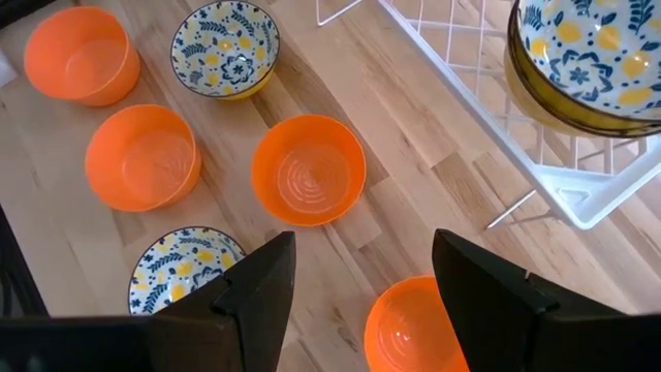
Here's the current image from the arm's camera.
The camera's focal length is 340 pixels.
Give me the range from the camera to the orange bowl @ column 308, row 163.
About 39.5 cm.
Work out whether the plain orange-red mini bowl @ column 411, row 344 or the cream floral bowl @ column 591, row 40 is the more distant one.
The plain orange-red mini bowl.
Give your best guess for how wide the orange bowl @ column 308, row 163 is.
About 12.1 cm.
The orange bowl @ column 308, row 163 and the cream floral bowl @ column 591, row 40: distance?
About 27.8 cm.
